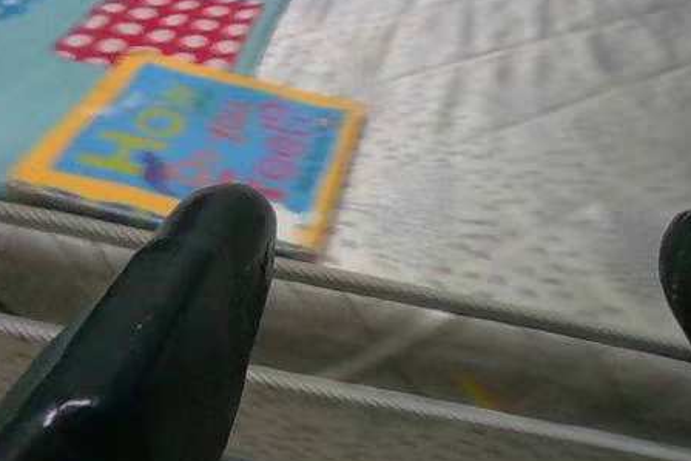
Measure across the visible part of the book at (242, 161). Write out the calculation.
True size ≈ 19.0 cm
Edge pixels: (64, 118), (341, 185)
Apparent size = sqrt((341 - 64)^2 + (185 - 118)^2) = 285 px
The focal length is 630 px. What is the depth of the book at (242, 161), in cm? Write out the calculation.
Distance = focal length * true size / apparent size = 630 * 19.0 / 285 = 42.0 cm
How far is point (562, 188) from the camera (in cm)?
47.5
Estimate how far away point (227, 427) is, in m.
0.08
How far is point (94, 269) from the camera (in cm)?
36.8
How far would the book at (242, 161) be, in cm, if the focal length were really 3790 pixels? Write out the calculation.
Distance = focal length * true size / apparent size = 3790 * 19.0 / 285 = 252.7 cm
